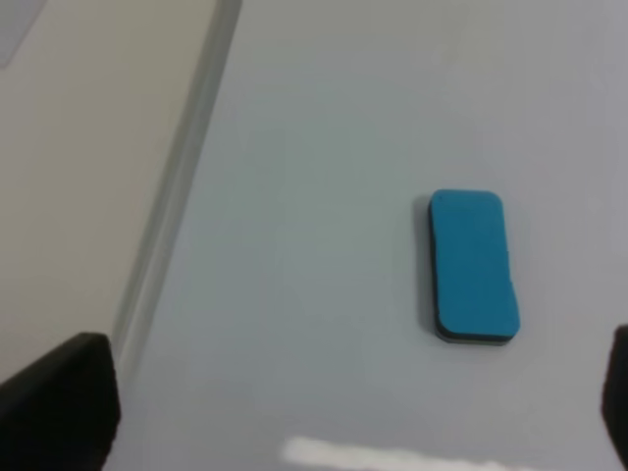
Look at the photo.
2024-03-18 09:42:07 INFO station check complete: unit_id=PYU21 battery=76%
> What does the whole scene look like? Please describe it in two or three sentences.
A pale grey-white surface fills most of the view, with a single blue rounded block on the right-hand side. A grey strip runs diagonally along the left, with a beige area beyond it. Dark, blurry gripper tips poke in at the lower left and right edges, and a bright streak of light shows near the bottom.
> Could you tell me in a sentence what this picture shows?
A blue rectangular block with rounded corners rests on a pale, smooth surface, with dark gripper tips showing at the edges.
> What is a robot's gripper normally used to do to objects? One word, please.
Grasp
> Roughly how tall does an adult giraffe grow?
An adult giraffe usually grows to about 4.3 to 5.5 metres tall.
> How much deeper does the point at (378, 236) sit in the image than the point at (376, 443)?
6.4 cm.
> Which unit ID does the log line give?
PYU21
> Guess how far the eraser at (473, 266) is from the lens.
37.2 cm.
